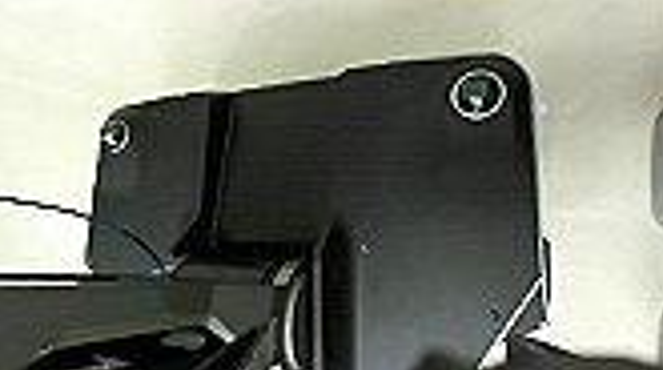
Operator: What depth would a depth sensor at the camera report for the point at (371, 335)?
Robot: 39.8 centimeters
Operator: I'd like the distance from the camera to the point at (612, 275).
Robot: 56.3 centimeters
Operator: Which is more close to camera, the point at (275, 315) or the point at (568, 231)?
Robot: the point at (275, 315)
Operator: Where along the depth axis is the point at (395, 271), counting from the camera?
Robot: 40.2 centimeters
